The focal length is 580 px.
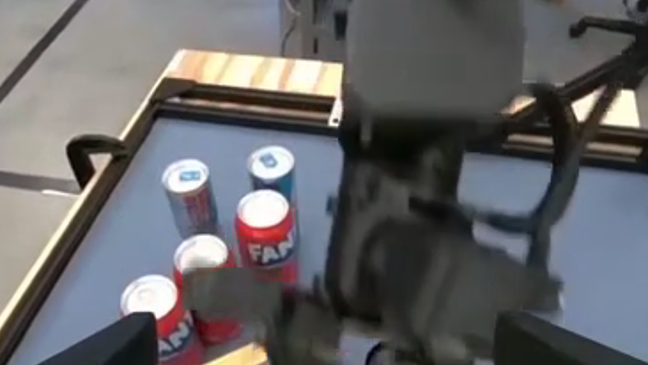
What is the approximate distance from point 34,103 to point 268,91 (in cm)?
183.0

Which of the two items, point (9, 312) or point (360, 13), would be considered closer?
point (360, 13)

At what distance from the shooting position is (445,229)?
253 mm

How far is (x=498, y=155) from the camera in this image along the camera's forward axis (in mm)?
886

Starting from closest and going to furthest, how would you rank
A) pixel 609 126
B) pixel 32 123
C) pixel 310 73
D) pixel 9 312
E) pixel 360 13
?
1. pixel 360 13
2. pixel 9 312
3. pixel 609 126
4. pixel 310 73
5. pixel 32 123

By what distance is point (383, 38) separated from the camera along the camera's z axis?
0.222 meters

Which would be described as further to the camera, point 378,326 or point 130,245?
point 130,245

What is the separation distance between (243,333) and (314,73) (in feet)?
1.952

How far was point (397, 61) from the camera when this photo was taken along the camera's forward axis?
224mm

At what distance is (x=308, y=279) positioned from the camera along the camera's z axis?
0.709 meters

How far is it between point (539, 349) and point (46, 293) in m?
0.721

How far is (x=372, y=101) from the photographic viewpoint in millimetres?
232

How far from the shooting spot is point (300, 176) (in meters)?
0.858

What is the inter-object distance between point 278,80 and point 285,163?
0.436m

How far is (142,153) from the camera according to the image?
90.8 cm

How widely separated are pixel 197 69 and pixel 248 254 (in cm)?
58.1

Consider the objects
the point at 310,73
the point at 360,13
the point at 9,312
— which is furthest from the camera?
the point at 310,73

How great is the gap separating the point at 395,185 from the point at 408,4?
0.256ft

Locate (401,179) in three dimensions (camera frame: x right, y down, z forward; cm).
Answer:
(3.4, -0.1, 26.2)

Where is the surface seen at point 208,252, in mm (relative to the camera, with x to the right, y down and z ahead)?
(-120, 72, 578)

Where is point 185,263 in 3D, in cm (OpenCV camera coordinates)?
(-14.3, 8.3, 57.4)

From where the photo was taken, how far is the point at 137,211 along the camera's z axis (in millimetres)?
807

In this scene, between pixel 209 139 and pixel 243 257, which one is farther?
pixel 209 139
